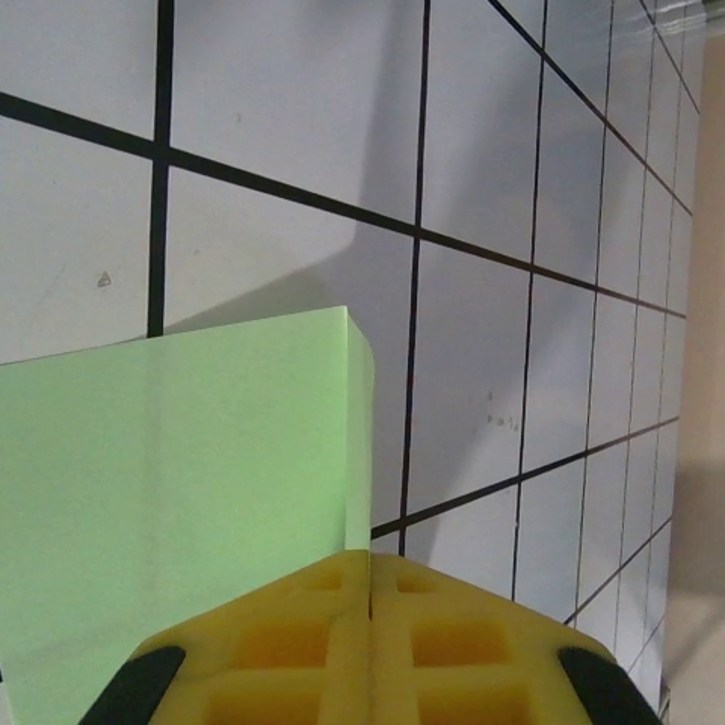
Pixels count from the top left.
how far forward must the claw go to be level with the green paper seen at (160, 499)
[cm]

Close to 3.2 centimetres.

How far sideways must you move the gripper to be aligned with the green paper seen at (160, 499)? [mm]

43 millimetres left, approximately.

